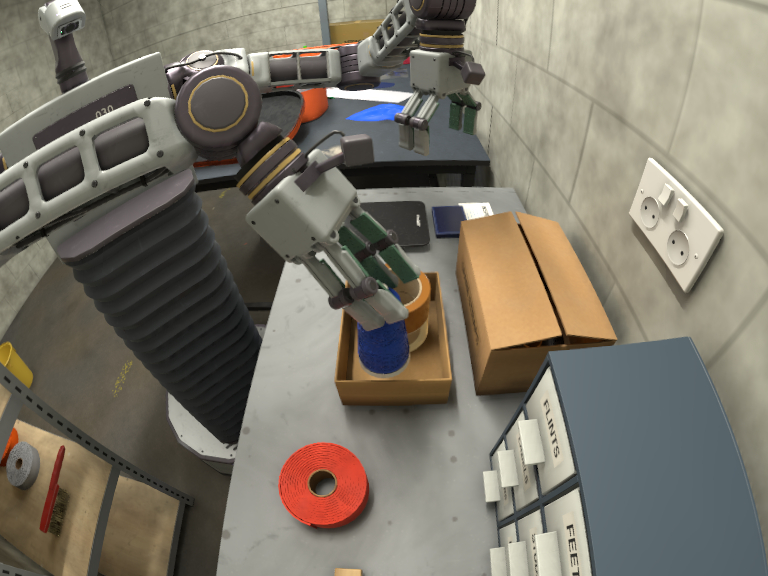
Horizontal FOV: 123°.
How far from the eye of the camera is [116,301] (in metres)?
0.556

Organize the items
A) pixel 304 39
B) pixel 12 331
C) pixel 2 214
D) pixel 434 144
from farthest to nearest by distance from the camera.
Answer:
pixel 304 39, pixel 12 331, pixel 434 144, pixel 2 214

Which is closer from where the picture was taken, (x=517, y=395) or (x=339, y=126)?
(x=517, y=395)

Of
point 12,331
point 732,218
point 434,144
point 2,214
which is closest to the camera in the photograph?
point 2,214

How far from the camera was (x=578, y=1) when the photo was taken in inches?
15.60

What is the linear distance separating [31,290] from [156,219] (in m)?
3.073

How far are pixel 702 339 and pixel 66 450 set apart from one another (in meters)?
1.483

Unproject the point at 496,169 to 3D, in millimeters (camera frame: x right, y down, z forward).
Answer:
(354, -373, 1050)

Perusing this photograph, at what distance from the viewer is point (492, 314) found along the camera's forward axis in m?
0.441

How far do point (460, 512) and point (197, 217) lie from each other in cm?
66.6

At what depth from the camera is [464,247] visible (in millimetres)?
568

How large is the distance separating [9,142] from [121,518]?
1339 mm

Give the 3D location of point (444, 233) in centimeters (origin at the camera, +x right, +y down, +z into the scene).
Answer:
(12.7, -11.4, 73.9)

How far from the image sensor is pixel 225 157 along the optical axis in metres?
0.291

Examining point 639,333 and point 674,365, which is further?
point 639,333

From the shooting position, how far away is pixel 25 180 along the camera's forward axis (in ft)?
0.572

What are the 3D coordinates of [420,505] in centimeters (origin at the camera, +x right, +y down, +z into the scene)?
(4.5, 26.9, 38.7)

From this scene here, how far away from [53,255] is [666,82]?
3.965m

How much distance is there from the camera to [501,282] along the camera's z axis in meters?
0.472

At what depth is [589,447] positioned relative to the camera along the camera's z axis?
0.644 feet

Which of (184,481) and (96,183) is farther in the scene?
(184,481)

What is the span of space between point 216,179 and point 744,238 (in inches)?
50.92

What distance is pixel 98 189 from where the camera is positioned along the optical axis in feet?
0.686
